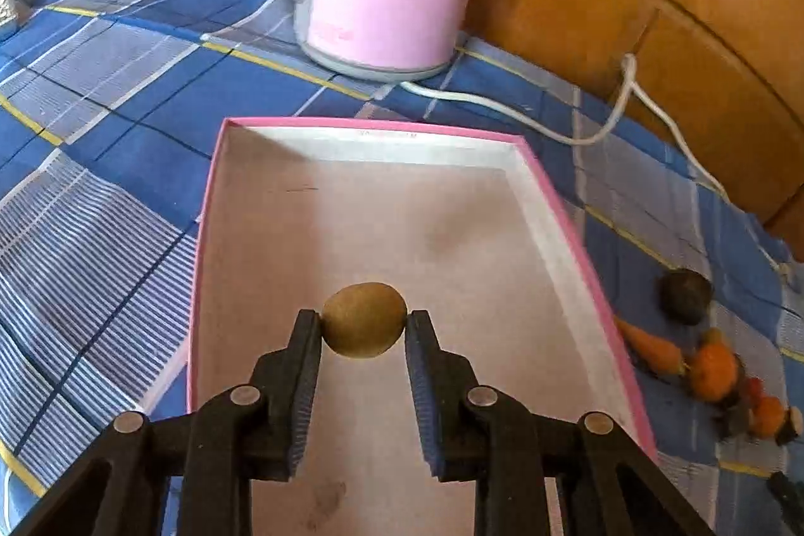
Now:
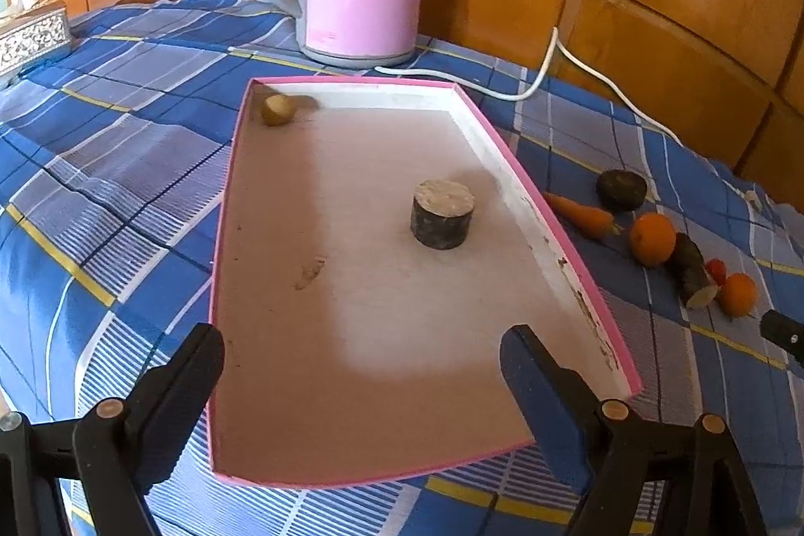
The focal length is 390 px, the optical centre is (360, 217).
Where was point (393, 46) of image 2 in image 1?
[429, 56]
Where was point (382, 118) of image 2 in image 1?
[416, 185]
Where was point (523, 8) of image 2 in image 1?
[583, 14]
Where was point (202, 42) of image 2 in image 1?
[169, 23]
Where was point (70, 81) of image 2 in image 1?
[5, 78]
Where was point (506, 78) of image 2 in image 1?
[559, 106]
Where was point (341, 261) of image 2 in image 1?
[368, 481]
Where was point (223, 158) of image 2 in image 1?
[183, 262]
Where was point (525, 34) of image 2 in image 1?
[581, 44]
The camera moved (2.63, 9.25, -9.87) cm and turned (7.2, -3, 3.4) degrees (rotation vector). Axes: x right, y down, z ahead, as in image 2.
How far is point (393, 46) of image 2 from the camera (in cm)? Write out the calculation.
Same point in image 1: (429, 56)
Lens distortion: too large to triangulate
Estimated depth ≈ 39.9 cm
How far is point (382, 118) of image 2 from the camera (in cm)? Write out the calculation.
Same point in image 1: (416, 185)
Lens distortion: small
Corrected for the turn = (416, 185) rotated by (-7.2, 3, -3.4) degrees = (436, 230)
Parallax in y = 230 - 118 = 112 px
Pixels from centre = 230 - 217 = 13 px
Depth = (focal length · move down - pixels from centre · move ahead) / parallax = (390 · 9.25 - 13 · (-9.87)) / 112 = (3607.5 - (-128.31)) / 112 = 3735.81 / 112 = 33.4 cm
